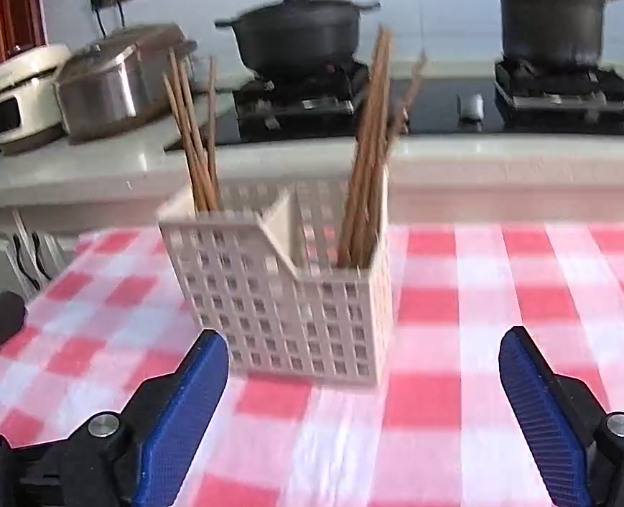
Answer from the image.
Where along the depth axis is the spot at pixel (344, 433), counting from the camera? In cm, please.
Around 29.4 centimetres.
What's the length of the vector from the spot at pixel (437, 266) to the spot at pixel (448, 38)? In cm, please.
Somewhere around 71.9 centimetres.
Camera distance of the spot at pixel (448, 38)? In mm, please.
Its depth is about 918 millimetres.
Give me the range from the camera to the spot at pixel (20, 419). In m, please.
It's roughly 0.328 metres from the lens.
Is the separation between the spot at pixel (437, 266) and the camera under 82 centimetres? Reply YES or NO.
YES.
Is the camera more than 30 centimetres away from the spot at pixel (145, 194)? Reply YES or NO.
YES.
